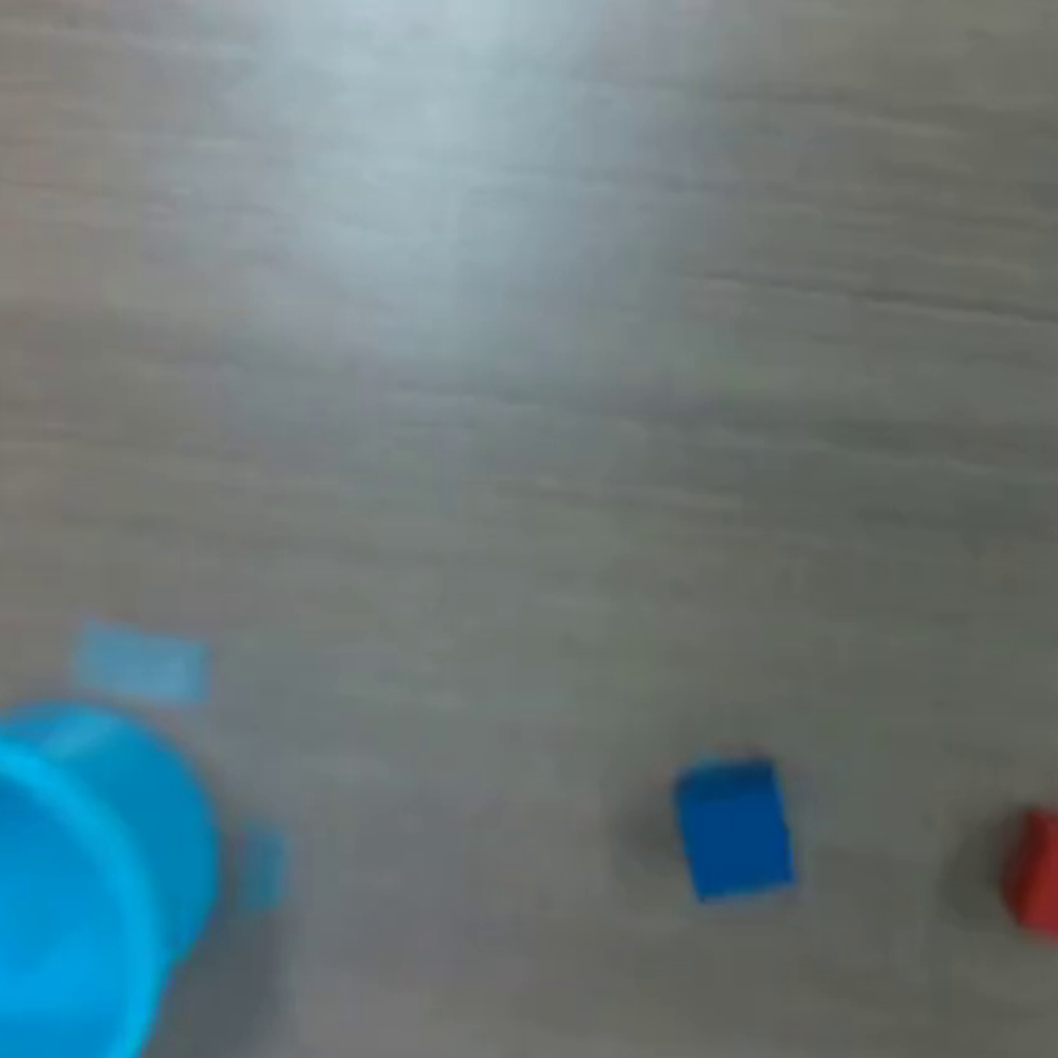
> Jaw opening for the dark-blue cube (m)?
~0.025 metres
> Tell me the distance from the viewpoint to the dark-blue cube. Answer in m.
~0.371 metres
